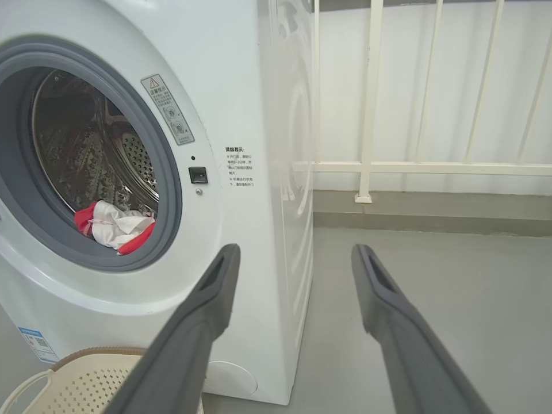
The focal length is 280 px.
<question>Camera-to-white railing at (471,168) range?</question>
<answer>approximately 101.2 centimeters</answer>
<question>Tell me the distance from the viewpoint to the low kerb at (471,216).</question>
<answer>approximately 98.3 centimeters</answer>
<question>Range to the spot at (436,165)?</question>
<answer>approximately 102.7 centimeters</answer>
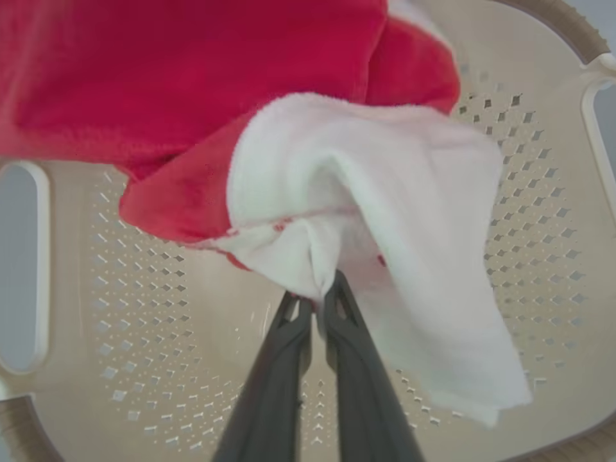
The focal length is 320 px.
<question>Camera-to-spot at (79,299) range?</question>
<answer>approximately 17.8 centimeters</answer>
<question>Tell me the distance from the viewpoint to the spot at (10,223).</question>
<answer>approximately 15.6 centimeters</answer>
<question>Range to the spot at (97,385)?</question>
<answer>approximately 17.9 centimeters</answer>
